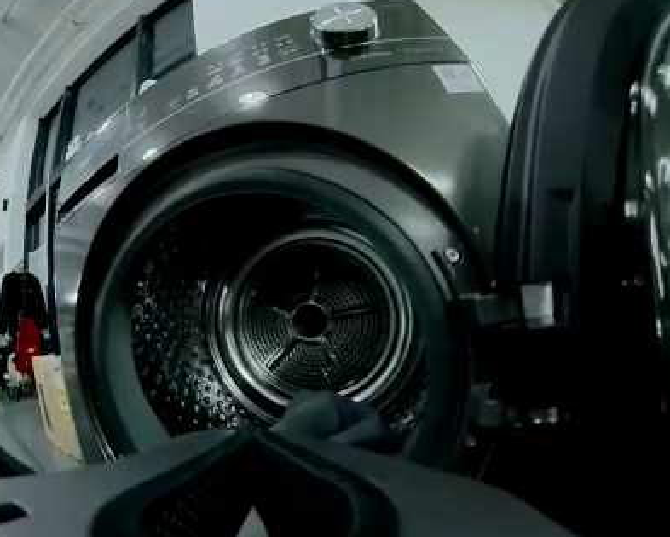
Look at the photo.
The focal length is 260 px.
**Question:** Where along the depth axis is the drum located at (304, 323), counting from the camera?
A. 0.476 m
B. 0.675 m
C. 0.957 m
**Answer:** B.

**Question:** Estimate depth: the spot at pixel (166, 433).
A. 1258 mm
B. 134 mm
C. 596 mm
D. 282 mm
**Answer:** D.

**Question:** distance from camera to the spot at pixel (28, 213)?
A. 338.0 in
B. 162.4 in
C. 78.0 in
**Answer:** C.

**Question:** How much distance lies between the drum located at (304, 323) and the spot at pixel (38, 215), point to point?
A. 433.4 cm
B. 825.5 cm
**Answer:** A.

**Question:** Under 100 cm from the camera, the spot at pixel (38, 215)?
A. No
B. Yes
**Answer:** A.

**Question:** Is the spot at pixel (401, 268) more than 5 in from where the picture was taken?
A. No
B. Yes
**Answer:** B.

